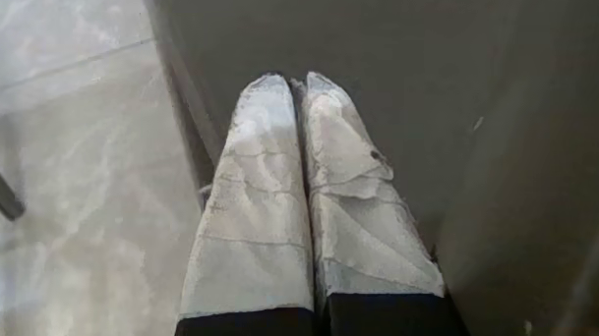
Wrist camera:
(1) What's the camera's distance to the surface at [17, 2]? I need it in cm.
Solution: Approximately 116.8 centimetres
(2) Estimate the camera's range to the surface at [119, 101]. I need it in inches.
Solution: Approximately 40.3 inches
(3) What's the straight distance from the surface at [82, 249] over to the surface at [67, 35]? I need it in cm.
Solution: Approximately 43.7 centimetres
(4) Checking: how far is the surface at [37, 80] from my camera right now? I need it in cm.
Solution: Approximately 105.9 centimetres
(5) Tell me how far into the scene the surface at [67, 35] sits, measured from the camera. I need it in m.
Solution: Approximately 1.111 metres
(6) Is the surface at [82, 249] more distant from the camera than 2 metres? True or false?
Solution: False
